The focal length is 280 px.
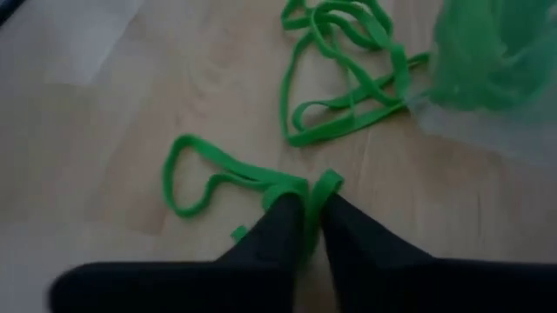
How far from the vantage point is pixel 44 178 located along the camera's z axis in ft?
0.455

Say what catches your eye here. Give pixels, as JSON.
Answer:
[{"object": "green rubber band", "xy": [218, 177]}]

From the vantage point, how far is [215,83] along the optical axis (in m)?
0.147

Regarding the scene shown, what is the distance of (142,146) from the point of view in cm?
13.7

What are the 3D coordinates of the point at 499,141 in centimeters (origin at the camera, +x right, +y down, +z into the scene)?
(8.1, -0.6, 10.4)

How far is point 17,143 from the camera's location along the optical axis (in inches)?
6.02

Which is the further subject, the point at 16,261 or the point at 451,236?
the point at 16,261

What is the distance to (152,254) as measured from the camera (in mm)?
112

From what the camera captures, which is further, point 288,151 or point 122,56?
point 122,56

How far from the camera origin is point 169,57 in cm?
16.2

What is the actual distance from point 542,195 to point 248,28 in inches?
6.05

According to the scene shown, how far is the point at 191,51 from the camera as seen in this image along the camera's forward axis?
16.1cm

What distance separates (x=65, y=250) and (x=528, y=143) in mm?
189

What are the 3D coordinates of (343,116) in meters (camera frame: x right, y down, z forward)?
(0.027, -0.018, 0.122)

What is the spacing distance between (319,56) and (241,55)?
4.2 centimetres

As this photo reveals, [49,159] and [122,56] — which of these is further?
[122,56]

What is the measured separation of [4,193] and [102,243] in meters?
0.068

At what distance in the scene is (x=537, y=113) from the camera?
10.6 centimetres
